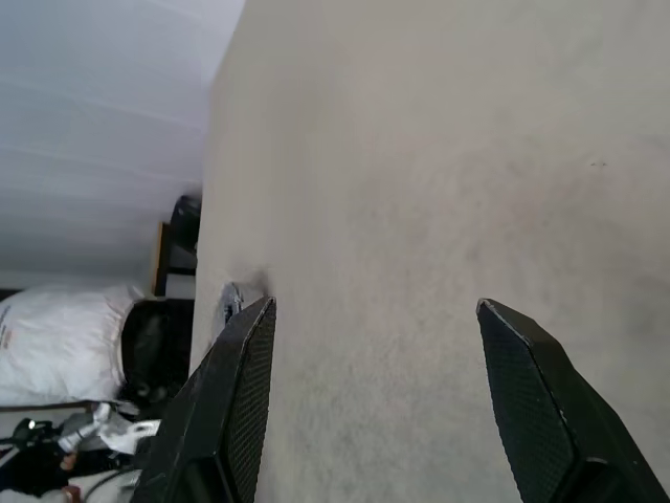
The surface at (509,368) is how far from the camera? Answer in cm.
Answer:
8.7 cm
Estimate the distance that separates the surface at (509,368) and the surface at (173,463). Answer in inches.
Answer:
2.6 in
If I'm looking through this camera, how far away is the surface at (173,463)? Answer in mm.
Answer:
61 mm
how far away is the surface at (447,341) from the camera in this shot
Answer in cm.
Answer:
17.6 cm
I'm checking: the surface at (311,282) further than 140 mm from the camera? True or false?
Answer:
true
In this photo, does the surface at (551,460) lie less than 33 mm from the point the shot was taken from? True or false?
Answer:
false
